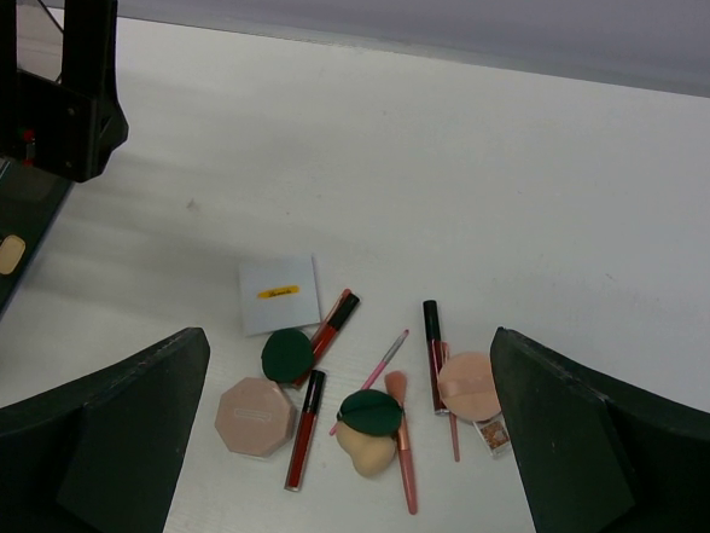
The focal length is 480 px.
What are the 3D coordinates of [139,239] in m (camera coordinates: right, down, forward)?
(-0.234, -0.029, 0.510)

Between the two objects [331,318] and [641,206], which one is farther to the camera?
[641,206]

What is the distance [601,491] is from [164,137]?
58.3 cm

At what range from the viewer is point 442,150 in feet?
1.73

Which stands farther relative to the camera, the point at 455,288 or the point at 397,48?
the point at 397,48

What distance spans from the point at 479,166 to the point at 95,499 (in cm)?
49.3

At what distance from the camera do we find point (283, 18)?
64.0cm

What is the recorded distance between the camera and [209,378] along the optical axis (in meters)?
0.45

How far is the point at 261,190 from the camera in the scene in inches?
20.62

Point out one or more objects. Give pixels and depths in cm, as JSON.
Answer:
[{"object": "peach sponge", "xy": [368, 453], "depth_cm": 37.9}, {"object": "red lipstick", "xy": [333, 324], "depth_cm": 44.9}, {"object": "round peach puff", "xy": [466, 383], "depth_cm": 40.7}]

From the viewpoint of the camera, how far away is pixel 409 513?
39.1 centimetres

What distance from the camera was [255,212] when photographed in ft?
1.68

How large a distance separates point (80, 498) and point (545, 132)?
55.2cm

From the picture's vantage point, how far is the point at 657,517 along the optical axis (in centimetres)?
6.9

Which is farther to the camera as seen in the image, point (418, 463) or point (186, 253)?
point (186, 253)

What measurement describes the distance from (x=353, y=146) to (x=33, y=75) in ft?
1.12

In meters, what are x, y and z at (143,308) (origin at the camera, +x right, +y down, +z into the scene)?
(-0.216, 0.043, 0.478)

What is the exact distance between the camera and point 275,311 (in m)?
0.46
